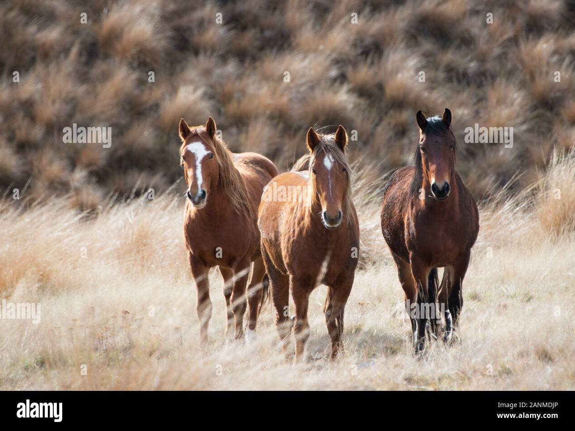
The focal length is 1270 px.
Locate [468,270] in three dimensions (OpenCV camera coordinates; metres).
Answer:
(2.18, 0.67, 15.31)

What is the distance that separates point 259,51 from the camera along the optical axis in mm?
27469

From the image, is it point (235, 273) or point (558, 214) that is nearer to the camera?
point (235, 273)

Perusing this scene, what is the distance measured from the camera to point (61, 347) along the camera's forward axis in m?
10.1

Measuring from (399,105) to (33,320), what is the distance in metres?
15.0

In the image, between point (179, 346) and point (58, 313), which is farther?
point (58, 313)

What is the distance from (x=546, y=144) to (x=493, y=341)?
1482 centimetres

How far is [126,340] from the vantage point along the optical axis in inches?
434

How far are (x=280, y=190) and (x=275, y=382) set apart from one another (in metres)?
3.28

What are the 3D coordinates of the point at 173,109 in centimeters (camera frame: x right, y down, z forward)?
(-215, -200, 2400)

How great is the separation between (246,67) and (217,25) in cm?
173

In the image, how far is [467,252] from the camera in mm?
10227

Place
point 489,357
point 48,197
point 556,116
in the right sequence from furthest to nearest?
1. point 556,116
2. point 48,197
3. point 489,357

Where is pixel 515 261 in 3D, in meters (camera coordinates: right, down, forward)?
(2.71, 0.55, 15.11)

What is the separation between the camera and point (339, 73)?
26485 millimetres

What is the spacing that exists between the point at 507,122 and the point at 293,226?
1557 cm

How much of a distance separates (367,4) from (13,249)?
53.8 ft

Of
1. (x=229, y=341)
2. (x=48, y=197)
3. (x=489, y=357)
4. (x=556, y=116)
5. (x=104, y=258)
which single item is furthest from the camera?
(x=556, y=116)

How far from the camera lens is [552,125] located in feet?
83.8

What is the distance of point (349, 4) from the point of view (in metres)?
28.7

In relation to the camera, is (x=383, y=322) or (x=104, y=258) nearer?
(x=383, y=322)

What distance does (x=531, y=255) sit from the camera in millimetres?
15508
